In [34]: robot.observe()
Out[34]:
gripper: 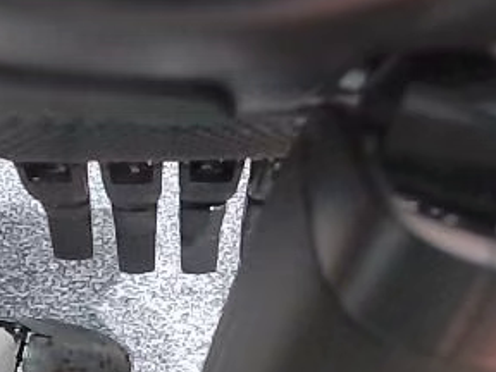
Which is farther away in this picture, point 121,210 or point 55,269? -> Point 55,269.
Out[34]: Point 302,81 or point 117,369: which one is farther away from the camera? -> Point 117,369.
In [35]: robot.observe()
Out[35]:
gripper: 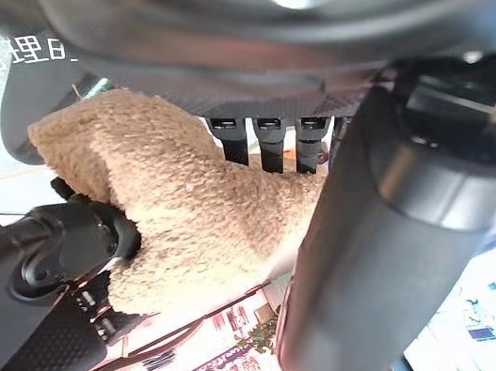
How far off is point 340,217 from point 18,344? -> 14.2 cm.
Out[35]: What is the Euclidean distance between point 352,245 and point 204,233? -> 8.3 cm.
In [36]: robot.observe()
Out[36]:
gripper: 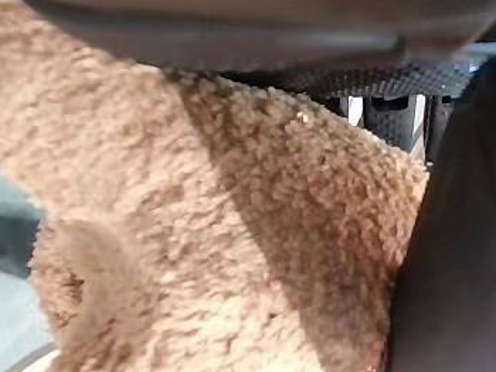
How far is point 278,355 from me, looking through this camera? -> 7.0 cm.
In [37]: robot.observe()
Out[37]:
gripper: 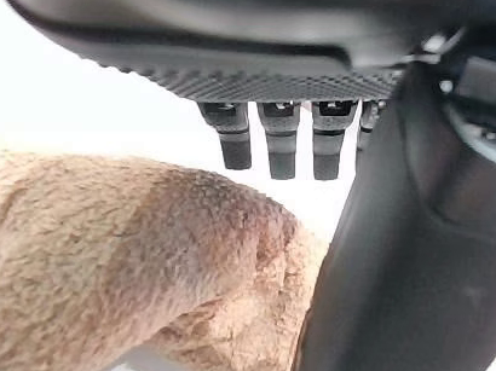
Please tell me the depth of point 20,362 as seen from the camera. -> 8.7 cm.
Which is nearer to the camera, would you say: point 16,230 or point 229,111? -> Point 16,230.
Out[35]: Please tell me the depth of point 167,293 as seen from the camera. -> 13.6 cm.
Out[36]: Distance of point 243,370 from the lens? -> 7.0 cm.
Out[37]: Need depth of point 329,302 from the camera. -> 6.8 cm.
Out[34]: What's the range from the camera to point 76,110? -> 6.2 cm.
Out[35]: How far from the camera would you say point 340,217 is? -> 6.0 cm.
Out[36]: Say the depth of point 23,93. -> 8.1 cm.
